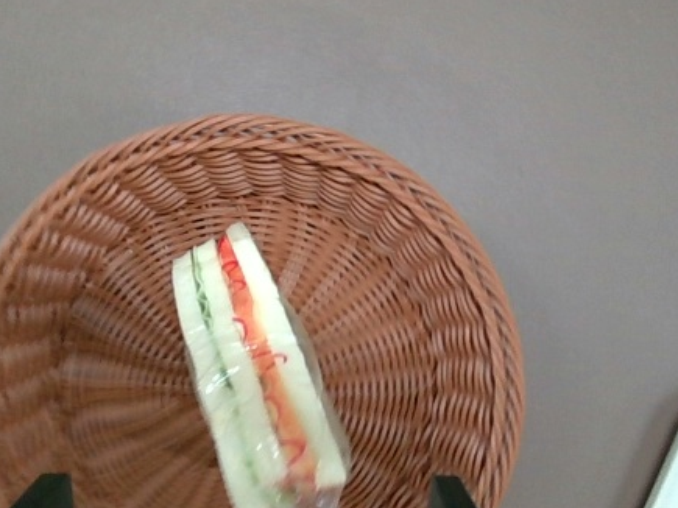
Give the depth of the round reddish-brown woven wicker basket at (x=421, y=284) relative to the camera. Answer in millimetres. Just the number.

344

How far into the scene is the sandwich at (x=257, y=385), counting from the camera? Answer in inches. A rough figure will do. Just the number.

10

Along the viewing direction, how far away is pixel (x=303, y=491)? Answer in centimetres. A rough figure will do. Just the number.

24

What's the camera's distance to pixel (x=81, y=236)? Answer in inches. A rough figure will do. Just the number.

12

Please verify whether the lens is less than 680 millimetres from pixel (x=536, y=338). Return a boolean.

true

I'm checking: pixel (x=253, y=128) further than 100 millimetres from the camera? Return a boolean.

true

